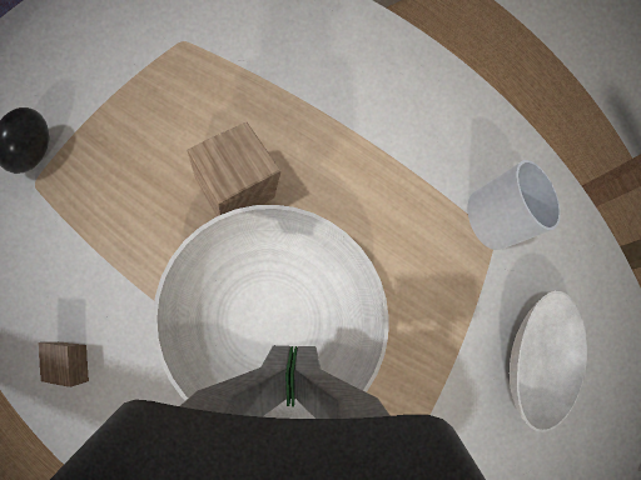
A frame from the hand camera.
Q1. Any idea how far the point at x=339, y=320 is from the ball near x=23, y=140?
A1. About 328 mm

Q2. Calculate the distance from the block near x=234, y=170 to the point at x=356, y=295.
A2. About 128 mm

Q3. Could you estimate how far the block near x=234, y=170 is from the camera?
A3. About 201 mm

